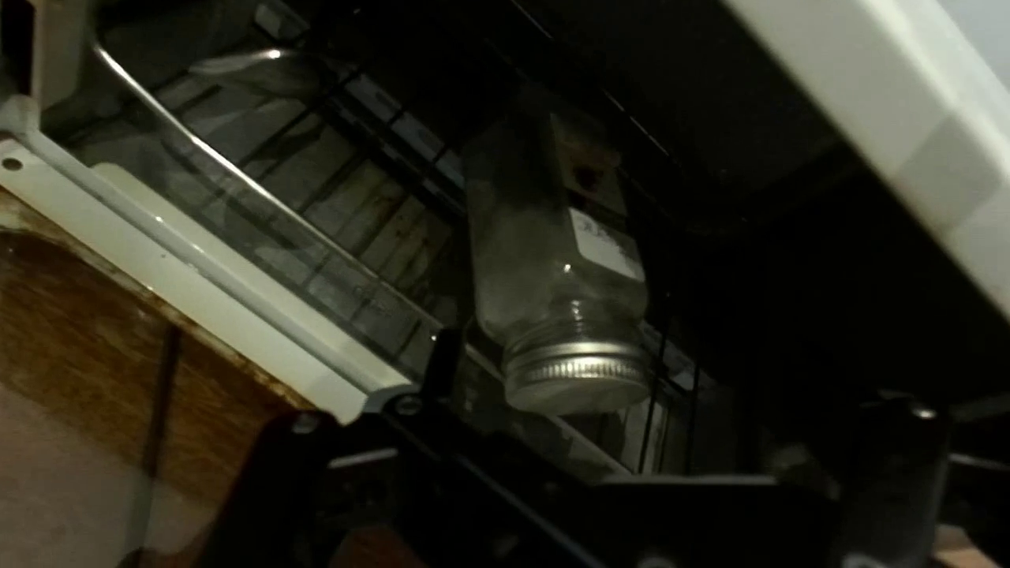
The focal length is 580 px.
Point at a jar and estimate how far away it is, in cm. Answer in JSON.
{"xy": [559, 277], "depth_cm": 17.5}
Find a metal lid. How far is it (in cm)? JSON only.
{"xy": [584, 375], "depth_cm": 16.6}
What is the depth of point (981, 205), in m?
0.097
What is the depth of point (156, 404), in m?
0.184
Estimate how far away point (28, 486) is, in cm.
15.7
